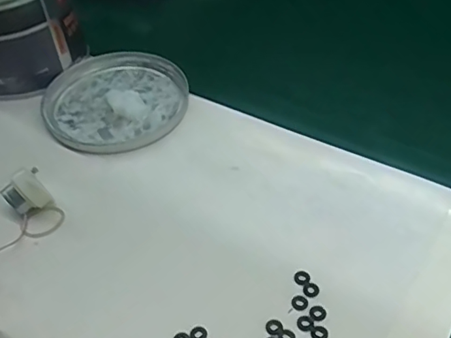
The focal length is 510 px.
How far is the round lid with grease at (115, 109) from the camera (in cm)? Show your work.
Edge pixels: (40, 104), (188, 104)
Actual span: about 13.9 cm
Apparent span = 188 - 40 = 148 px
Depth = focal length * actual span / apparent span = 510 * 13.9 / 148 = 47.9 cm
